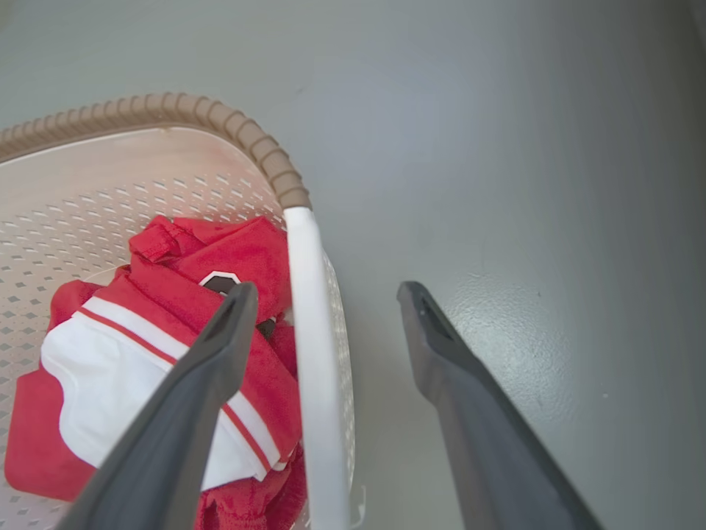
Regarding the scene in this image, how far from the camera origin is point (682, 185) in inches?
8.68

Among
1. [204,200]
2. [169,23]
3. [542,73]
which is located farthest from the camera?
[169,23]

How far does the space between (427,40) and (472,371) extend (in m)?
0.28

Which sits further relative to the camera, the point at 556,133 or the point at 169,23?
the point at 169,23

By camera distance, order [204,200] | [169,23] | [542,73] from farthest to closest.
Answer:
[169,23] > [542,73] > [204,200]

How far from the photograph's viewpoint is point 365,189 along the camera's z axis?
26.2 cm

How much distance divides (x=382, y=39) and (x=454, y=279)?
0.20m

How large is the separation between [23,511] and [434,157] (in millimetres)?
374

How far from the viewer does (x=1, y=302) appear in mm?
219

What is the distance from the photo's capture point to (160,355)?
0.19 meters

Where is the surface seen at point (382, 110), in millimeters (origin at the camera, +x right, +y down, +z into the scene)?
(22, -116, 272)

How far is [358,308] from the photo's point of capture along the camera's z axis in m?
0.24

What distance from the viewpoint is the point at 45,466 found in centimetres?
19.6

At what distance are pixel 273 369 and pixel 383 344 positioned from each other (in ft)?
0.24

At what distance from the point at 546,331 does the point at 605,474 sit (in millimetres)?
82

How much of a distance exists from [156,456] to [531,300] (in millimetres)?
224

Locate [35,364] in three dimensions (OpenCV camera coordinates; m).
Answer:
(-0.241, 0.076, 0.243)

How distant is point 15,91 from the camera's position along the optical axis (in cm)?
36.2

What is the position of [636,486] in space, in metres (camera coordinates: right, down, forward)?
(0.154, 0.120, 0.203)

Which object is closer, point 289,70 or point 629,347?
point 629,347

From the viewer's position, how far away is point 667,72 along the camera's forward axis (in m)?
0.23

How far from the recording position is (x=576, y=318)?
22.4cm
